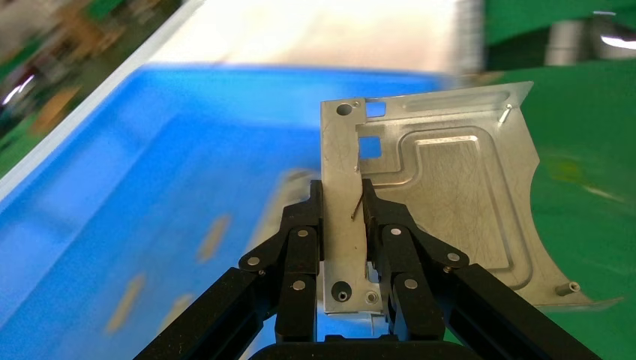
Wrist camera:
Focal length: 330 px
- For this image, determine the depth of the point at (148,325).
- I'd say 262 mm.
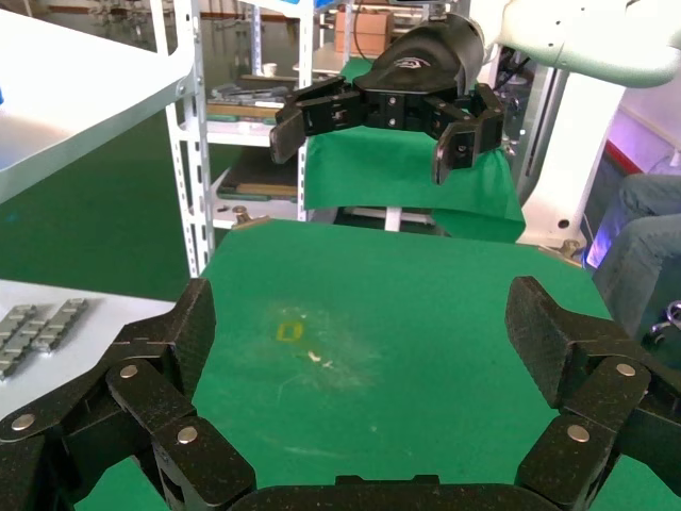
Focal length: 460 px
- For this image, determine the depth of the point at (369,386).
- I'd say 538 mm.
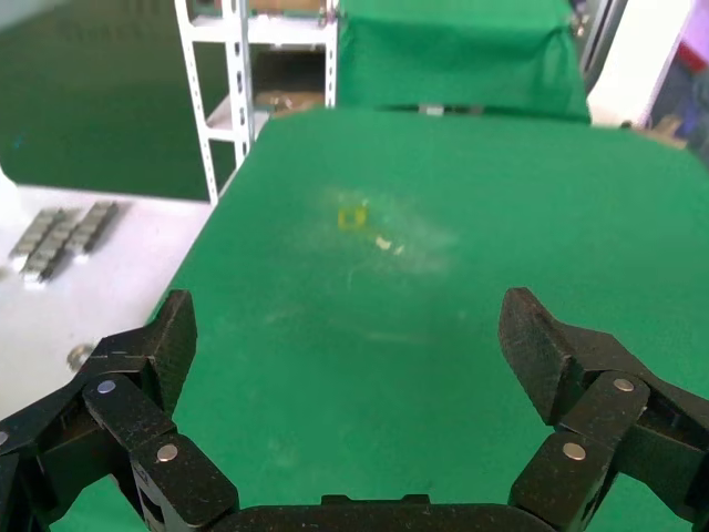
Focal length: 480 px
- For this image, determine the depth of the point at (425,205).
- I'd say 591 mm.
